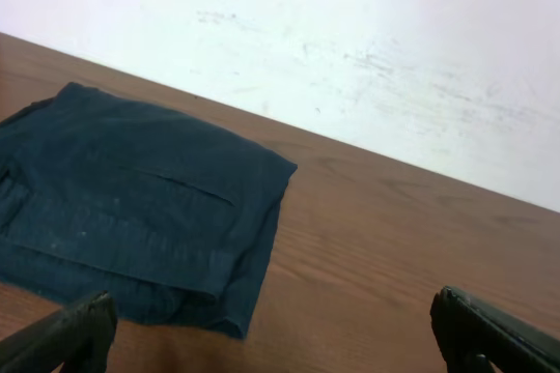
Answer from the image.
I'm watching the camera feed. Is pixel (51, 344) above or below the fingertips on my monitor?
below

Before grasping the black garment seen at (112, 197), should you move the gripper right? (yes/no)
no

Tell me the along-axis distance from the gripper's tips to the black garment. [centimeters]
16.8 centimeters

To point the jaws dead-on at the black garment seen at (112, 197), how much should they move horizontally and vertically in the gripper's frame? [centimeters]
left by 13.0 centimeters and down by 5.4 centimeters

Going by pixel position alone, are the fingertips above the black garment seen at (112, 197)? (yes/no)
no

